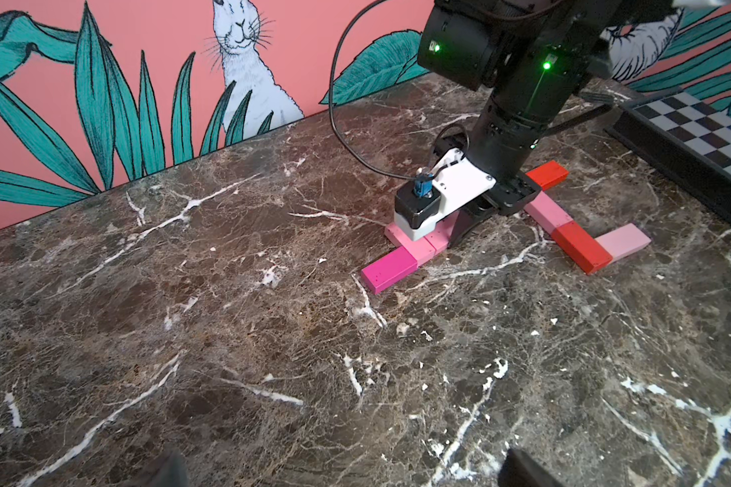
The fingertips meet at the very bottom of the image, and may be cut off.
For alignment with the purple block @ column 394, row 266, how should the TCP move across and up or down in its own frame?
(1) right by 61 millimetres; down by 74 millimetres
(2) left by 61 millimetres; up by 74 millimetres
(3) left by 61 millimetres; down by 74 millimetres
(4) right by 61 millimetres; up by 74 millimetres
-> 1
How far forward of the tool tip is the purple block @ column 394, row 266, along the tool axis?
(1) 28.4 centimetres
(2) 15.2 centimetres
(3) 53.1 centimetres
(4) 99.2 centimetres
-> 1
